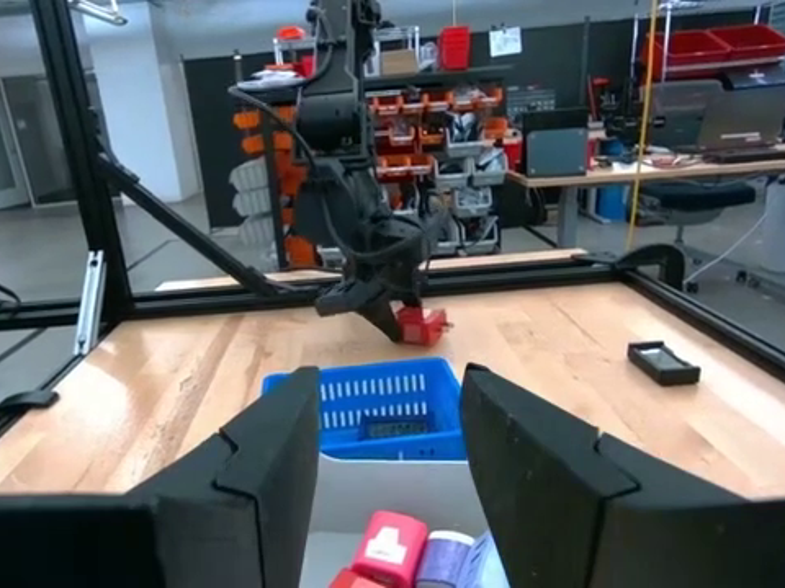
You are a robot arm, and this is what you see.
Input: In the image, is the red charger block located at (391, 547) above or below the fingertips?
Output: below
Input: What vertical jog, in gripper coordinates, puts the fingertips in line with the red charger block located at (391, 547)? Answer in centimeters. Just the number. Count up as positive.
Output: -17.2
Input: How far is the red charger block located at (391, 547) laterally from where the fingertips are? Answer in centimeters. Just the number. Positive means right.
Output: +1.9
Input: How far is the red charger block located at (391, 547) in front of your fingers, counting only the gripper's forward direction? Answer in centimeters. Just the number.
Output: 12.3
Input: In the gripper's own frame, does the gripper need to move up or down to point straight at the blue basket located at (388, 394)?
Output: down
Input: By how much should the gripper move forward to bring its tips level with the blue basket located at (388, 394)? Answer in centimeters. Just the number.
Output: 28.6
